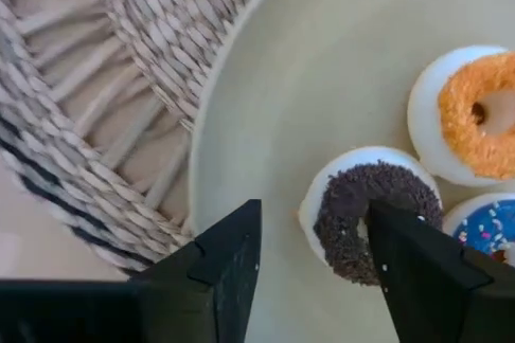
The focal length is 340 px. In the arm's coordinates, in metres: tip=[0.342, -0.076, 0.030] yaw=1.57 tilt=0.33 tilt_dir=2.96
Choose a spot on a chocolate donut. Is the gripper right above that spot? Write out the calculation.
Chocolate donut: pixel (343, 216)
Going straight down, the gripper lands at: (305, 215)
Error right in the image ≈ 0.010 m
Error up in the image ≈ 0.001 m
Image right, in the arm's axes = (cos(yaw), sin(yaw)) = (cos(1.57), sin(1.57)) = (0.001, 1.000)
Image up, in the arm's axes = (-sin(yaw), cos(yaw)) = (-1.000, 0.001)
Move = error right × image right + error up × image up = 0.010 × (0.001, 1.000) + 0.001 × (-1.000, 0.001) = (-0.001, 0.010) m
Goal = tip + move = (0.342, -0.076) + (-0.001, 0.010) = (0.341, -0.066) m
Length of the move = √((-0.001)² + 0.010²) = 0.010 m
Lined up (within 0.02 m)? 0.010 < 0.02, so yes
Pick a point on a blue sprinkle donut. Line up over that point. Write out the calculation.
Blue sprinkle donut: pixel (514, 239)
Going straight down, the gripper lands at: (305, 215)
Error right in the image ≈ 0.072 m
Error up in the image ≈ -0.010 m
Image right, in the arm's axes = (cos(yaw), sin(yaw)) = (cos(1.57), sin(1.57)) = (0.001, 1.000)
Image up, in the arm's axes = (-sin(yaw), cos(yaw)) = (-1.000, 0.001)
Move = error right × image right + error up × image up = 0.072 × (0.001, 1.000) + (-0.010) × (-1.000, 0.001) = (0.010, 0.072) m
Goal = tip + move = (0.342, -0.076) + (0.010, 0.072) = (0.352, -0.004) m
Length of the move = √(0.010² + 0.072²) = 0.073 m
Already lined up (within 0.02 m)? 0.073 ≥ 0.02, so no
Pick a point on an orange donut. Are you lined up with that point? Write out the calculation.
Orange donut: pixel (491, 112)
Going straight down, the gripper lands at: (305, 215)
Error right in the image ≈ 0.067 m
Error up in the image ≈ 0.034 m
Image right, in the arm's axes = (cos(yaw), sin(yaw)) = (cos(1.57), sin(1.57)) = (0.001, 1.000)
Image up, in the arm's axes = (-sin(yaw), cos(yaw)) = (-1.000, 0.001)
Move = error right × image right + error up × image up = 0.067 × (0.001, 1.000) + 0.034 × (-1.000, 0.001) = (-0.034, 0.067) m
Goal = tip + move = (0.342, -0.076) + (-0.034, 0.067) = (0.308, -0.009) m
Length of the move = √((-0.034)² + 0.067²) = 0.075 m
Lined up (within 0.02 m)? 0.075 ≥ 0.02, so no
